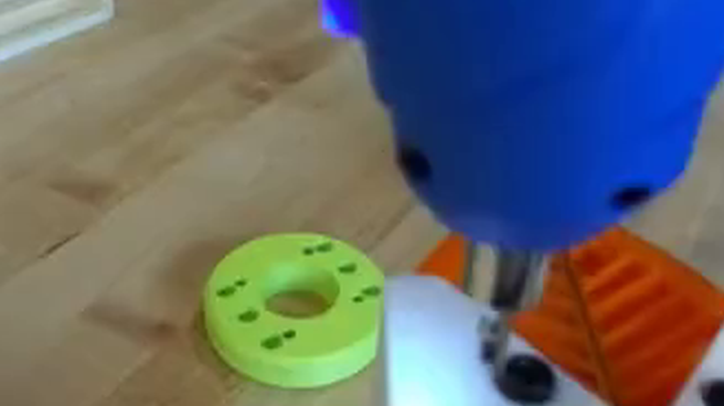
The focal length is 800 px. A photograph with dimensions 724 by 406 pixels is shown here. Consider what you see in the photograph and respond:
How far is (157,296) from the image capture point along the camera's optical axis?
40.6cm

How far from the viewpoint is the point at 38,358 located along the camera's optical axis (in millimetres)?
369

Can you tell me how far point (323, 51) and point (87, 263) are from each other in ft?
0.935

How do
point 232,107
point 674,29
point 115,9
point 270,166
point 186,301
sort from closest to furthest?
point 674,29, point 186,301, point 270,166, point 232,107, point 115,9

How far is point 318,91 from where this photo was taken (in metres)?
0.582

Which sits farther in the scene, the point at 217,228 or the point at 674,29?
the point at 217,228

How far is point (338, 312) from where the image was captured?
0.377m

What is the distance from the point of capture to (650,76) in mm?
75

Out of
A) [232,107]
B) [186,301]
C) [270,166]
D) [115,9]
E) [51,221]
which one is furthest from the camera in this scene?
[115,9]

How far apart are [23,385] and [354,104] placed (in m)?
0.301

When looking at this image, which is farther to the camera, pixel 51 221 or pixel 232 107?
pixel 232 107

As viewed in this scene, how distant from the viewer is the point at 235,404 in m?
0.358

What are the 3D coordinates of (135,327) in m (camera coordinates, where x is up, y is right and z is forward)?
(-0.060, -0.110, 0.388)

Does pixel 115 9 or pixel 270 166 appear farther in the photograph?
pixel 115 9

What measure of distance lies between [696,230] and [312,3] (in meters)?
0.379

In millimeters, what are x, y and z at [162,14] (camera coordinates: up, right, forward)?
(157, -166, 660)

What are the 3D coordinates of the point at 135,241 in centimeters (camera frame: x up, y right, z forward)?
(-2.1, -12.4, 43.8)

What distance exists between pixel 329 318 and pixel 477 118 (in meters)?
0.299

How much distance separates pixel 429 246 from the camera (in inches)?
17.86

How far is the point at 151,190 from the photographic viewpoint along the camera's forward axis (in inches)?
18.66

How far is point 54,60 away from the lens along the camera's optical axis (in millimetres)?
586

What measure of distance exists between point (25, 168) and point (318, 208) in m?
0.180

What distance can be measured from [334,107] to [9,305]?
260mm
